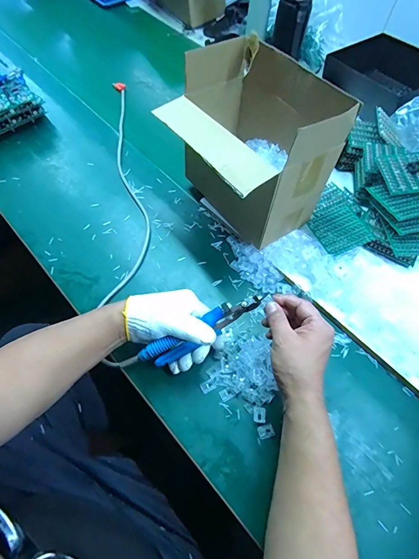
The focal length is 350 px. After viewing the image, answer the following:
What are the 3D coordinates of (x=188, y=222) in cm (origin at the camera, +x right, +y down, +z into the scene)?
(-4.0, -10.6, 65.8)

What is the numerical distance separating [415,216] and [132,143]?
581mm

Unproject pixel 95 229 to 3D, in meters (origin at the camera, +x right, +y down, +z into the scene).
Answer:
(-0.210, -0.092, 0.643)

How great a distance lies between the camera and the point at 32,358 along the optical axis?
0.410 metres

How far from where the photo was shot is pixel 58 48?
1238 mm

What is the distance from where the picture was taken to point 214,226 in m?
0.653

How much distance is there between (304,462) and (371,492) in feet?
0.462

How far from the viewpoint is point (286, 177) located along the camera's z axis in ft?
1.610

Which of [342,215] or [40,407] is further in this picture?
[342,215]

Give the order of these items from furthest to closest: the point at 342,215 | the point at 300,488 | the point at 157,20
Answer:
the point at 157,20 > the point at 342,215 > the point at 300,488

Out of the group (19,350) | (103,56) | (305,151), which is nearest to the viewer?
(19,350)

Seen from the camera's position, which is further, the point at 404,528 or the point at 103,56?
the point at 103,56

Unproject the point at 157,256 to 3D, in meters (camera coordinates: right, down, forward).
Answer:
(-0.091, -0.040, 0.616)

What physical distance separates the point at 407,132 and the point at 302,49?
40.0 centimetres

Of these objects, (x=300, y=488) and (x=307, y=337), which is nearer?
(x=300, y=488)

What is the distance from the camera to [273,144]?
0.623m

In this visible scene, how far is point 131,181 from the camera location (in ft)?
2.298

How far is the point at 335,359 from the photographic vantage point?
533 millimetres

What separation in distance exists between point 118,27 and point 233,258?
3.377ft

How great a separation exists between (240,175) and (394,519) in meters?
0.477

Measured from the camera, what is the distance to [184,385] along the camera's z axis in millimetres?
503

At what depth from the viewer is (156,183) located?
708 mm

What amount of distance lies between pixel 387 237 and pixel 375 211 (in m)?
0.054
